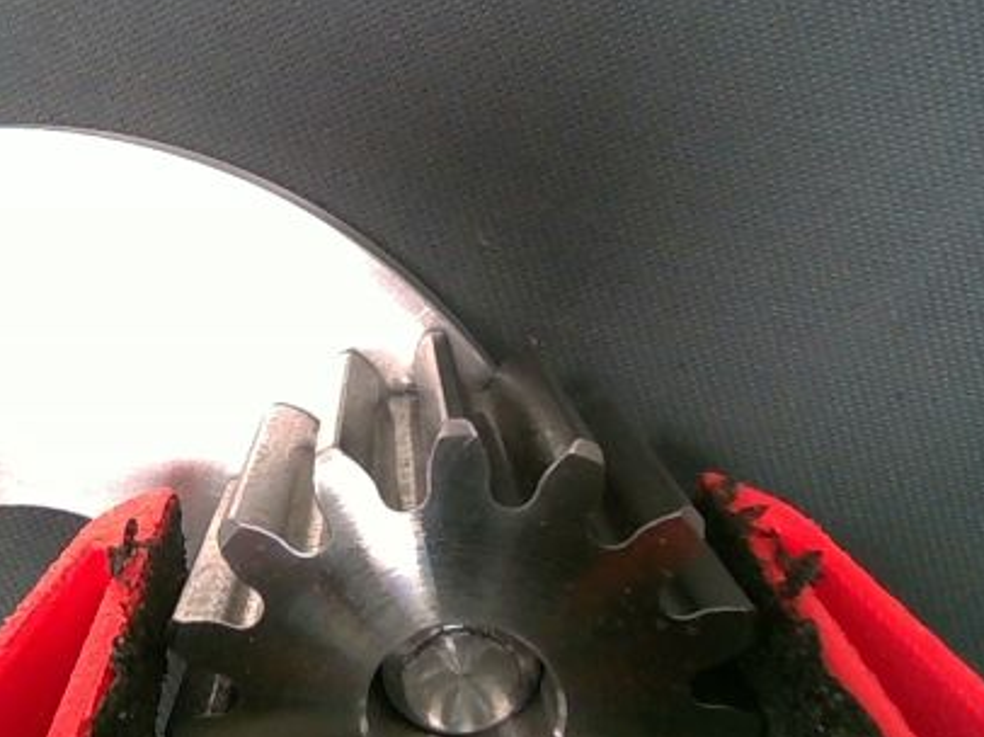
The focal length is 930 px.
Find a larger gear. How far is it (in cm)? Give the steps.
Position in the image: (447, 626)
Opposite edges: (182, 600), (745, 600)
Apparent size = 745 - 182 = 563 px
Real size ≈ 4.5 cm
Distance from the camera = focal length * real size / apparent size = 930 * 4.5 / 563 = 7.4 cm
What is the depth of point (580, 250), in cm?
10.6
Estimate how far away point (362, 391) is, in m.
0.093
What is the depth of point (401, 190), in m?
0.105
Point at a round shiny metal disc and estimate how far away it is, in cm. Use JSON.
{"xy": [15, 316], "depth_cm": 10.3}
